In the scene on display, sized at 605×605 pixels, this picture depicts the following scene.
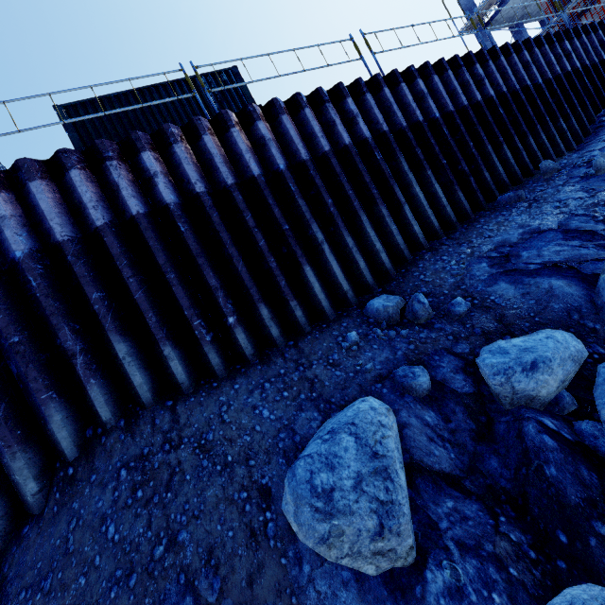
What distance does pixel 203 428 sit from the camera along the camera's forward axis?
3781 millimetres

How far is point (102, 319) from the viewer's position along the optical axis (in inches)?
162

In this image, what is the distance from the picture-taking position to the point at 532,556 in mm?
2264

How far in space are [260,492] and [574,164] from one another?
8466 millimetres

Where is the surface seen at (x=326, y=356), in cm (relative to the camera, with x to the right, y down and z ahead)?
(35, 79, 438)

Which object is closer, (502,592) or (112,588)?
(502,592)

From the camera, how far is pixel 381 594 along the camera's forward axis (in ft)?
7.59

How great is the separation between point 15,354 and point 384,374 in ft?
15.2

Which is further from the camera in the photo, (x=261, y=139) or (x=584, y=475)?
(x=261, y=139)

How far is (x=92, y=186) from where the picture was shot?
4.39m

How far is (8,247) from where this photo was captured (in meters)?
3.96

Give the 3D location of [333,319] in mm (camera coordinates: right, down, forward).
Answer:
(521, 280, 5129)

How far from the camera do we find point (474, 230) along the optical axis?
19.7 ft

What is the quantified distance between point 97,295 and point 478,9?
27.9 metres

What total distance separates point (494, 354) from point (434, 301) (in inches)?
68.3

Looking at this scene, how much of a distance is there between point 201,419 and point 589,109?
41.2 ft

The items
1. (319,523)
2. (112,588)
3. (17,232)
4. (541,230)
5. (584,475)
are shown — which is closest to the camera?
(319,523)

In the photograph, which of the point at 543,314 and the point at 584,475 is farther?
the point at 543,314

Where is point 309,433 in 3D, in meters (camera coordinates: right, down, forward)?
(0.08, 1.50, 3.47)

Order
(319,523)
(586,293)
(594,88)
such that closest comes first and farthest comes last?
(319,523)
(586,293)
(594,88)

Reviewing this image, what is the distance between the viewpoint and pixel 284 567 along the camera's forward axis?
260 cm

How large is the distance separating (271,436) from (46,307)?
3.35 m

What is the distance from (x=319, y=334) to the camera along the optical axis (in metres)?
4.85
